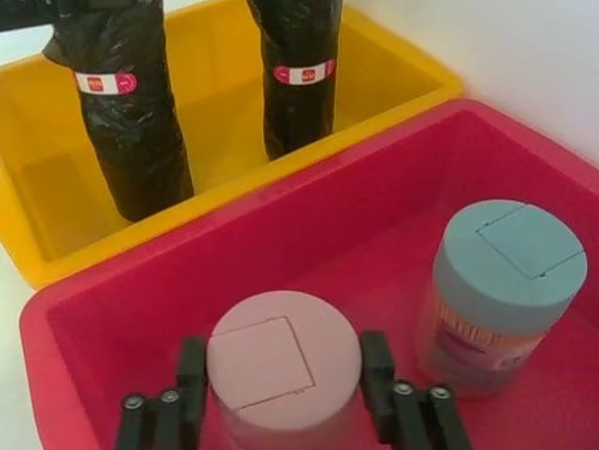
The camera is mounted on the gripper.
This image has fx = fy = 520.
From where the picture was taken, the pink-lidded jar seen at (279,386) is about 15.8 cm away.
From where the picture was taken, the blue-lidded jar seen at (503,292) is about 17.5 cm away.
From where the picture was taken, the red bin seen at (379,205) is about 27.3 cm away.
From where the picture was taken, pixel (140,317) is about 21.8 cm away.
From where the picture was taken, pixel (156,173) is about 27.7 cm away.
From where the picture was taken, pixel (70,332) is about 19.6 cm away.
